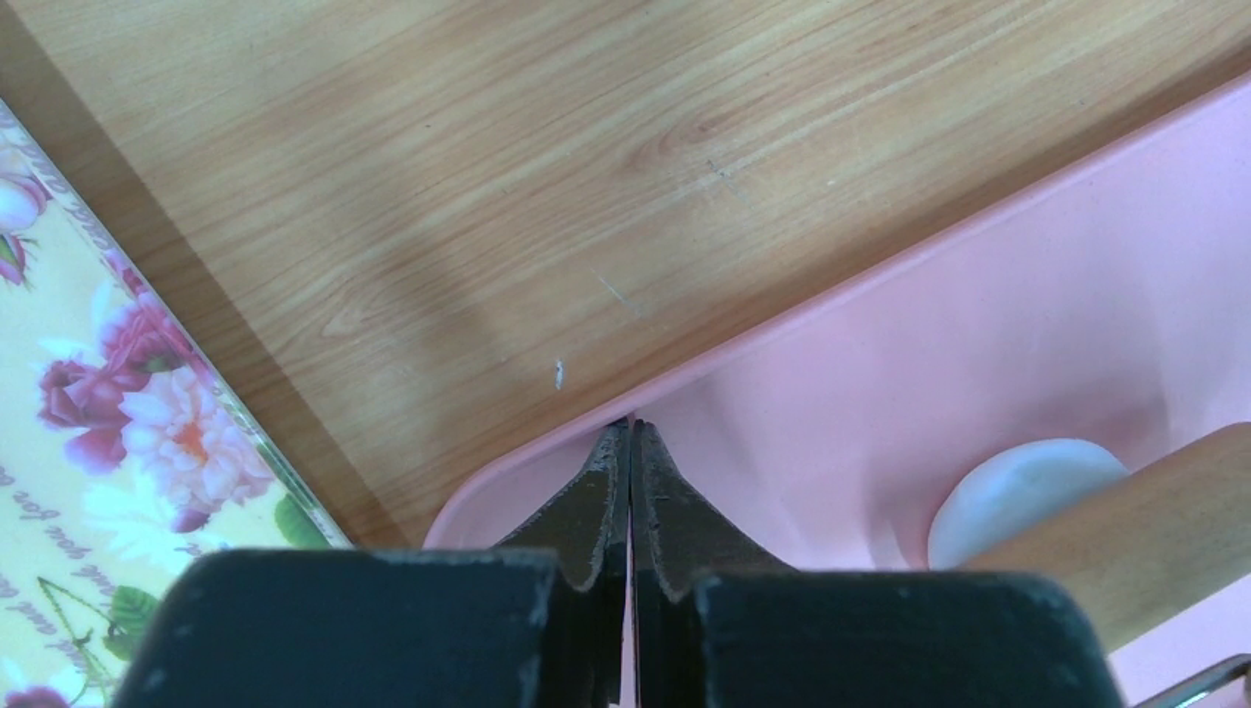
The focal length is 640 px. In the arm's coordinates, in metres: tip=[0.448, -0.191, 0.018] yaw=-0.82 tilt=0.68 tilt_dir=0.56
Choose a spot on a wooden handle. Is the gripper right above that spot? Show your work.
Wooden handle: at (1144, 549)
Spot straight below the gripper: (628, 429)
Offset right in the image ≈ 0.118 m
Offset up in the image ≈ -0.024 m
Image right, in the arm's axes = (cos(yaw), sin(yaw)) = (cos(-0.82), sin(-0.82)) = (0.682, -0.731)
Image up, in the arm's axes = (-sin(yaw), cos(yaw)) = (0.731, 0.682)
Move = offset right × image right + offset up × image up = 0.118 × (0.682, -0.731) + (-0.024) × (0.731, 0.682) = (0.063, -0.103) m
New position = tip + move = (0.448, -0.191) + (0.063, -0.103) = (0.511, -0.294) m
Length of the move = √(0.063² + (-0.103)²) = 0.121 m
Lined up (within 0.02 m)? 0.121 ≥ 0.02, so no
